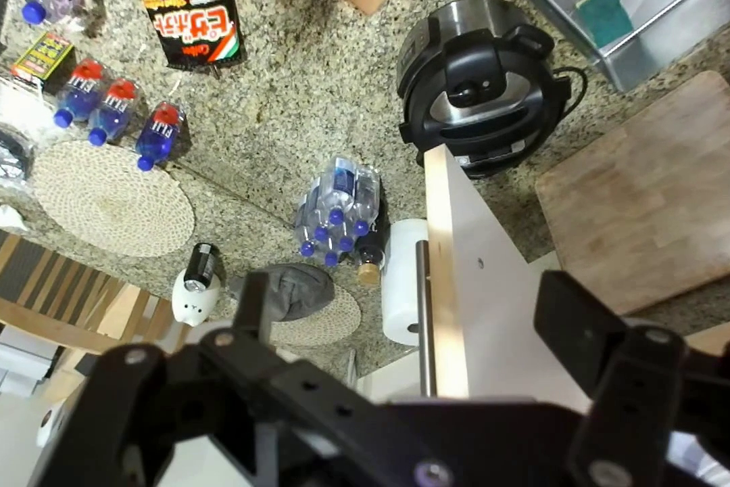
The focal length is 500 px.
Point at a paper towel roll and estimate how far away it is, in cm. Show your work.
Pixel: (409, 230)
Edges: (397, 341), (408, 219)
Size in the image = √((408 - 397)² + (341 - 219)²) = 122 px
Physical size ≈ 30.9 cm
Depth = focal length · physical size / size in the image = 500 · 30.9 / 122 = 126.6 cm
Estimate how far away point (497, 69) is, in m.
0.692
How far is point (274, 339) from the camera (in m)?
1.540
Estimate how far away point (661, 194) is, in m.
0.892
